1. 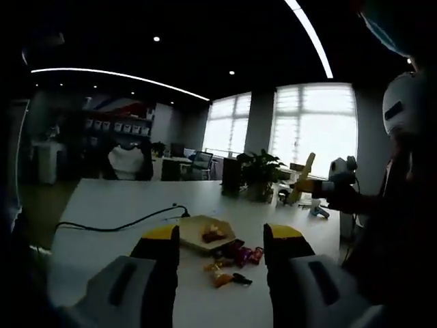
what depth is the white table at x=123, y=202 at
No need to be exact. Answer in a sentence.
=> Seen from the camera, the white table at x=123, y=202 lies at a depth of 2 ft.
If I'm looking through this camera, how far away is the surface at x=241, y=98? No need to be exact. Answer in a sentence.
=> The distance between the lens and the surface at x=241, y=98 is 11 ft.
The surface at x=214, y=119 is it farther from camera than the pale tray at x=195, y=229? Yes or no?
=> yes
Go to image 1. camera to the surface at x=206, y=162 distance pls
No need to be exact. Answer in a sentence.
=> Measured from the camera, the surface at x=206, y=162 is 10 ft away.
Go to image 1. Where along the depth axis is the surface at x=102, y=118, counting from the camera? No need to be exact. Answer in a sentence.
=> Measured from the camera, the surface at x=102, y=118 is 11 ft away.
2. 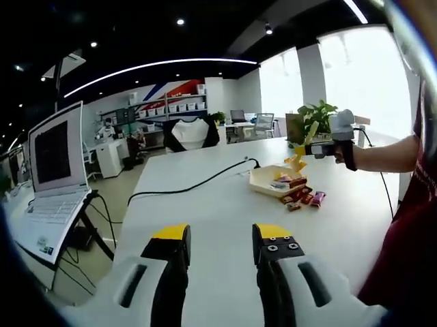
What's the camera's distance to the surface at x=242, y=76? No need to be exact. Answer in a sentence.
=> The camera sees the surface at x=242, y=76 at a depth of 15 ft.
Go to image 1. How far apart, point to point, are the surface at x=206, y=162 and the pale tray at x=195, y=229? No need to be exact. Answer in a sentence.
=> The straight-line distance between the surface at x=206, y=162 and the pale tray at x=195, y=229 is 8 ft.
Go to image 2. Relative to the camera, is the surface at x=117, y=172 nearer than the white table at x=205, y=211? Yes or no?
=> no
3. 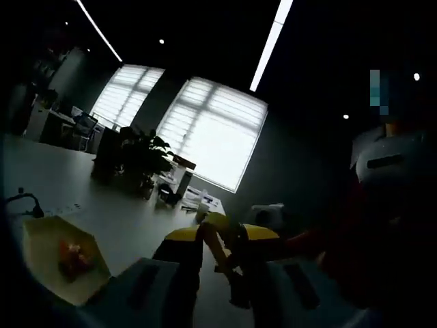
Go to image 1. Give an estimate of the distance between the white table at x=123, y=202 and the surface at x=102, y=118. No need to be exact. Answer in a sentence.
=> The actual distance between the white table at x=123, y=202 and the surface at x=102, y=118 is close to 15 ft.
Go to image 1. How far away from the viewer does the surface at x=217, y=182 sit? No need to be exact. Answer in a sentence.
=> Seen from the camera, the surface at x=217, y=182 lies at a depth of 5 ft.
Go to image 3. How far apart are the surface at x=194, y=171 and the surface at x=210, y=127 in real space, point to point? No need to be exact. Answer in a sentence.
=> Going straight from the surface at x=194, y=171 to the surface at x=210, y=127 covers 3 ft.
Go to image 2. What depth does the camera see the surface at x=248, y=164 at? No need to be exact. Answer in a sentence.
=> Measured from the camera, the surface at x=248, y=164 is 2 ft away.
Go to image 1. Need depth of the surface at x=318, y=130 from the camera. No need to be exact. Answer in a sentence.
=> The distance from the camera to the surface at x=318, y=130 comes out to 7 ft.
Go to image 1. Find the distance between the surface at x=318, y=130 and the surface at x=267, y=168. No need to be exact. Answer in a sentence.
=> The vector from the surface at x=318, y=130 to the surface at x=267, y=168 has a length of 6 ft.
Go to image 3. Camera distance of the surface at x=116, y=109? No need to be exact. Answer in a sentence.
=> The distance from the camera to the surface at x=116, y=109 comes out to 8 ft.
